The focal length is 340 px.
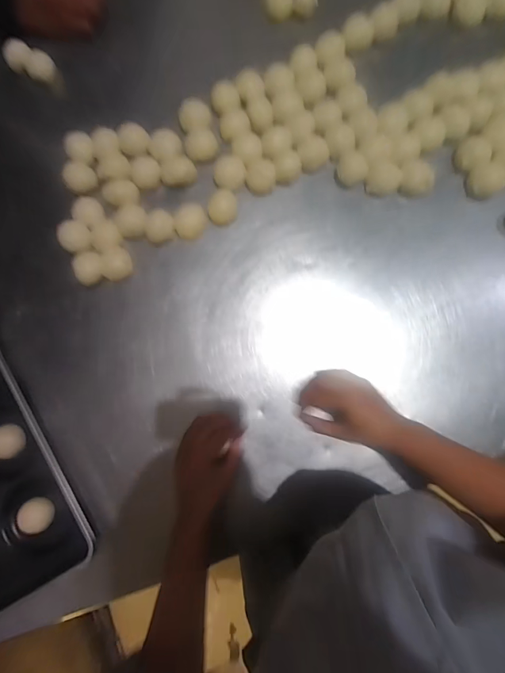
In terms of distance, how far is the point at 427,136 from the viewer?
492 millimetres

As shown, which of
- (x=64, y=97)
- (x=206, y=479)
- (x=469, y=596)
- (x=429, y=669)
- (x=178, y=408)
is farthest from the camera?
(x=64, y=97)

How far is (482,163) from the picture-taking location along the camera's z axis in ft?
1.589

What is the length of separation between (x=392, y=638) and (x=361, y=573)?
3.9 centimetres

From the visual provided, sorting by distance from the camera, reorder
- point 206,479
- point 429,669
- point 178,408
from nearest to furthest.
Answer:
point 429,669, point 206,479, point 178,408

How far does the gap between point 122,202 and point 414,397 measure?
50.5 cm

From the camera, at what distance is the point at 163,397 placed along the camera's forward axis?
0.491m

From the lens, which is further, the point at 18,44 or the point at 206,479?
the point at 18,44

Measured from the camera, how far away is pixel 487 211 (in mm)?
490

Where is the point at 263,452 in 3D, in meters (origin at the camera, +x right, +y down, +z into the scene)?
(0.015, 0.162, 0.472)

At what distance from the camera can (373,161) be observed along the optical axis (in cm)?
49.7

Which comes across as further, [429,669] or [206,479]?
[206,479]

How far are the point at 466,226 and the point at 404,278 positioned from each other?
0.113m

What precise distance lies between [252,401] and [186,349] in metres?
0.123

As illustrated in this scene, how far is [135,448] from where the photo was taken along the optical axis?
1.613 ft

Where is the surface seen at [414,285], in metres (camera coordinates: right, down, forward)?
(0.239, -0.076, 0.499)

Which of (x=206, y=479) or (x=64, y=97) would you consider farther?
(x=64, y=97)

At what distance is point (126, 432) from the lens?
0.496 meters

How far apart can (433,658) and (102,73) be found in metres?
0.790

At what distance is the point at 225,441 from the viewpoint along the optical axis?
1.485 feet

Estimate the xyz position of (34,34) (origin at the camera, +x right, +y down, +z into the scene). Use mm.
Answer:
(-330, -458, 512)

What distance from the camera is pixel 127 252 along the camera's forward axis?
0.508 metres

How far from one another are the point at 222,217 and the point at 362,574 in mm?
454
